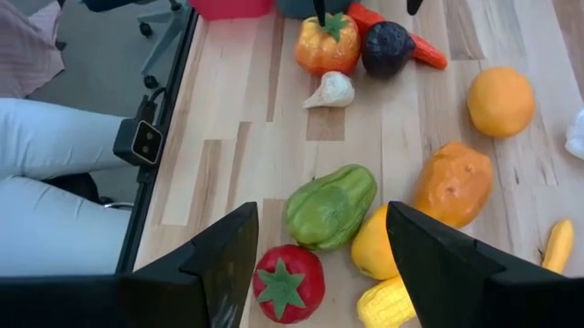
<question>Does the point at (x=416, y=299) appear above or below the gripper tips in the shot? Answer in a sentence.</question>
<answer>In the shot, the point at (x=416, y=299) is below the gripper tips.</answer>
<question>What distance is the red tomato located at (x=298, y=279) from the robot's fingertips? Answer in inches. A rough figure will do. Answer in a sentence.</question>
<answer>The Euclidean distance from the gripper fingertips to the red tomato located at (x=298, y=279) is 6in.</answer>
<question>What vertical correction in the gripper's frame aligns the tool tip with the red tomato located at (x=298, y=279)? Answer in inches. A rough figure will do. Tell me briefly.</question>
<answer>You'd move 5in down.</answer>
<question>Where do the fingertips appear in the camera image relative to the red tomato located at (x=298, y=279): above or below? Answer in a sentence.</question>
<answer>In the camera image, the fingertips are above the red tomato located at (x=298, y=279).</answer>
